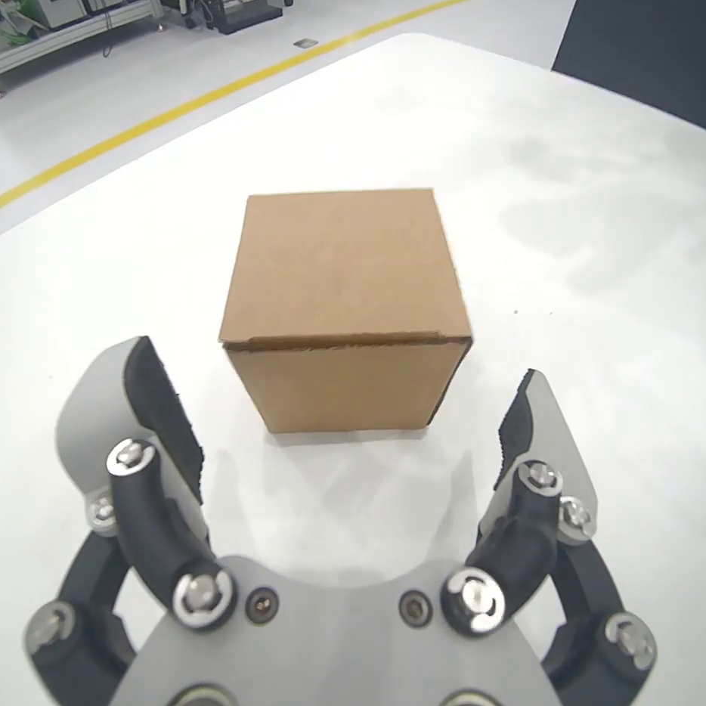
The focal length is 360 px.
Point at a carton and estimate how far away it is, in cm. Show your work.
Position in the image: (346, 314)
Endpoints: (224, 315), (465, 307)
Apparent span = √((465 − 224)² + (315 − 307)²) = 241 px
Actual span ≈ 8.2 cm
Distance = focal length × actual span / apparent span = 360 × 8.2 / 241 = 12.2 cm
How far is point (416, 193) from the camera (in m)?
0.155
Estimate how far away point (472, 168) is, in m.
0.298
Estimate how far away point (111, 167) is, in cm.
141.0
